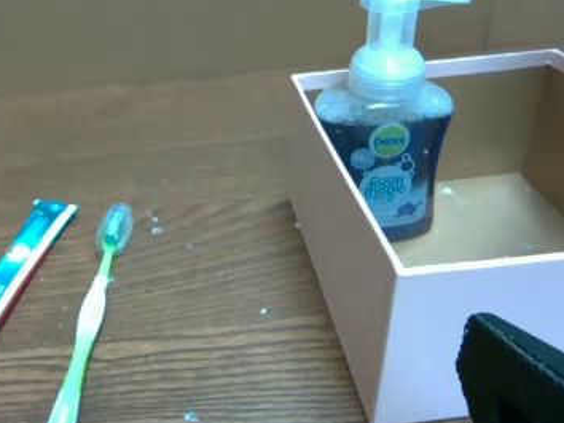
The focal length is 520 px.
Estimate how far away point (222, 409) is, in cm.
25.6
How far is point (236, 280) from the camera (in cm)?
33.0
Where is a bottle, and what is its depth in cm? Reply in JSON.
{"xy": [384, 114], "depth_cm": 30.1}
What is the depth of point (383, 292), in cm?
21.3
